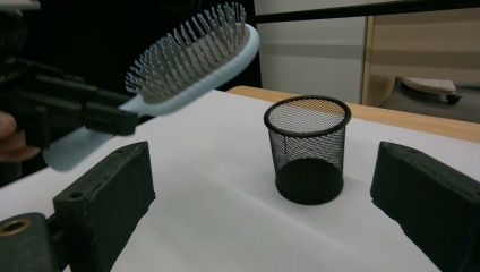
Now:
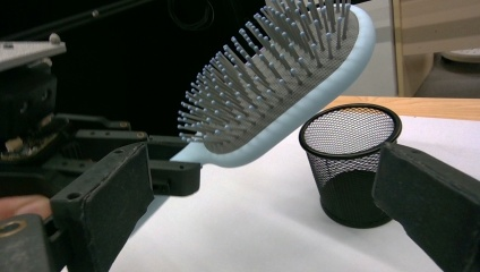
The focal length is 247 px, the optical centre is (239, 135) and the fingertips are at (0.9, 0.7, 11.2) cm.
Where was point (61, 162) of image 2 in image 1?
[25, 92]
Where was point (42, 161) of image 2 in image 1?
[10, 88]
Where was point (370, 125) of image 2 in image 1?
[327, 113]
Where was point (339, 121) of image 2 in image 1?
[301, 108]
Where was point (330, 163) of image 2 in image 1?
[287, 141]
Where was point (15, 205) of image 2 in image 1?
out of view
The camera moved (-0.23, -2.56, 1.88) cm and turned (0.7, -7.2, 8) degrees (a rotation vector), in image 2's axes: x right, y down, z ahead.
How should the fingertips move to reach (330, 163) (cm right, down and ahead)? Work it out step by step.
Same point in image 1: (287, 141)
Lens distortion: small
Without the rotation = (287, 141) rotated by (-0.7, 7.2, -8) degrees = (321, 135)
Shift in y = 135 - 163 = -28 px
Pixels from centre = 135 - 135 = 0 px
Depth = (focal length * move down - pixels from centre * move ahead) / shift = (247 * (-2.56) - 0 * 1.88) / (-28) = (-632.32 - 0) / (-28) = -632.32 / (-28) = 22.6 cm
Right of the camera = (x - centre x) * depth / focal length = (330 - 239) * 22.6 / 247 = 8.3 cm
Down from the camera = (y - centre y) * depth / focal length = (163 - 135) * 22.6 / 247 = 2.6 cm
Offset = (right, down, depth) - fingertips = (8.3, 2.6, 22.6) - (0.9, 0.7, 11.2) = (7.4, 1.9, 11.4) cm
Between the fingers? no
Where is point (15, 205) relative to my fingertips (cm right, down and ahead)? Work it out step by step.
Same point in image 1: out of view, so can't triangulate
Estimated depth ≈ 13.1 cm
Right of the camera = (x - centre x) * depth / focal length = (15 - 239) * 13.1 / 247 = -11.9 cm
Down from the camera = (y - centre y) * depth / focal length = (205 - 135) * 13.1 / 247 = 3.7 cm
Offset = (right, down, depth) - fingertips = (-11.9, 3.7, 13.1) - (0.9, 0.7, 11.2) = (-12.8, 3.0, 1.9) cm
Between the fingers? no
